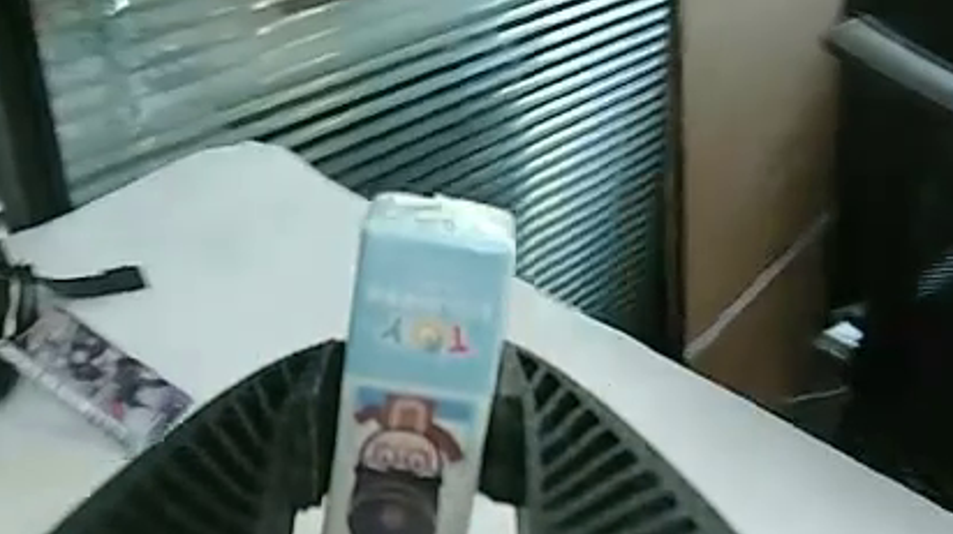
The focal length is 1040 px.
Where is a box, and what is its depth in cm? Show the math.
Location: (436, 264)
Edges: (333, 458), (477, 478)
Apparent span = √((477 − 333)² + (478 − 458)²) = 145 px
Real span ≈ 1.8 cm
Distance = focal length × real span ÷ apparent span = 1040 × 1.8 ÷ 145 = 12.9 cm
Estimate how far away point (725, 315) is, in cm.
139.2
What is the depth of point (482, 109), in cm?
109.7
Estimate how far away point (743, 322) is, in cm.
144.7
